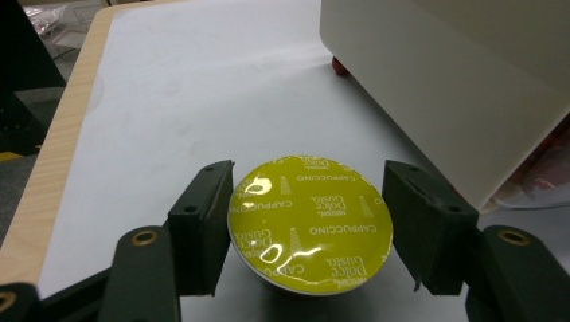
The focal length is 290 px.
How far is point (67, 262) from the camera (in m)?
0.122
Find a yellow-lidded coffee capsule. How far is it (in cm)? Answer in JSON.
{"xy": [309, 223], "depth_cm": 8.4}
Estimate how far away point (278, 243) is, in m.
0.079
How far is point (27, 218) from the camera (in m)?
0.161
